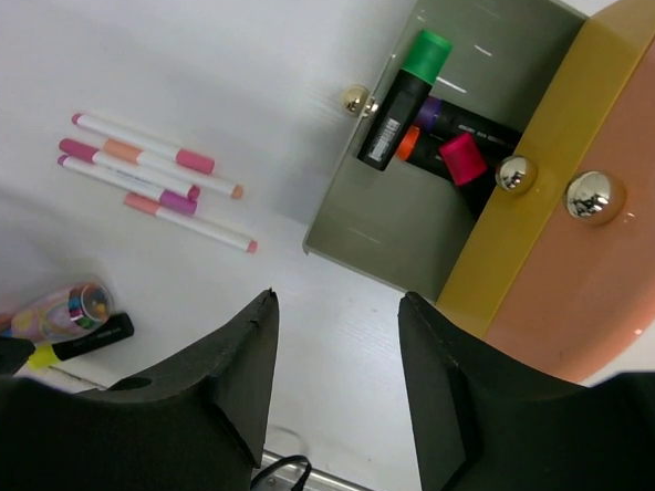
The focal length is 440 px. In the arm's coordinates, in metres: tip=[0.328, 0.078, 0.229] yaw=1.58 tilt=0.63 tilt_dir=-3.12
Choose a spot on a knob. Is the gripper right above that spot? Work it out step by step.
Knob: at (595, 197)
Where the gripper would land: (344, 200)
Error right in the picture ≈ 0.102 m
Error up in the picture ≈ 0.030 m
Picture right, in the arm's axes = (cos(yaw), sin(yaw)) = (cos(1.58), sin(1.58)) = (-0.009, 1.000)
Picture up, in the arm's axes = (-sin(yaw), cos(yaw)) = (-1.000, -0.009)
Move = error right · picture right + error up · picture up = 0.102 · (-0.009, 1.000) + 0.030 · (-1.000, -0.009) = (-0.031, 0.102) m
Goal = tip + move = (0.328, 0.078) + (-0.031, 0.102) = (0.297, 0.180) m
Length of the move = √((-0.031)² + 0.102²) = 0.107 m
Lined up (within 0.02 m)? 0.107 ≥ 0.02, so no
